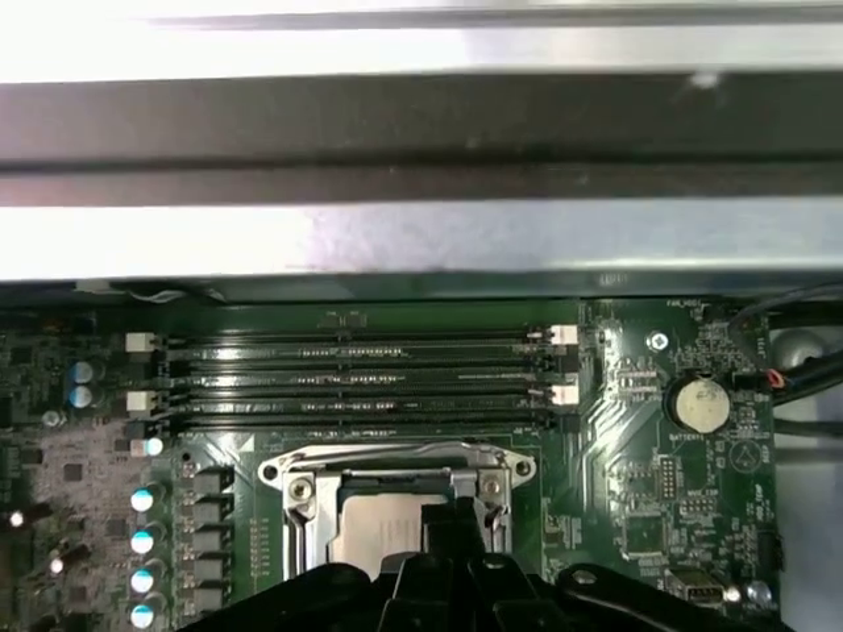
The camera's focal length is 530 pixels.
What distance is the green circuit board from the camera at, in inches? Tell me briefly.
7.7 inches from the camera.
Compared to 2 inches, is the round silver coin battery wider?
no
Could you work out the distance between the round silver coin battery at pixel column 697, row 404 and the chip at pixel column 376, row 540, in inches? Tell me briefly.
That's roughly 5.0 inches.
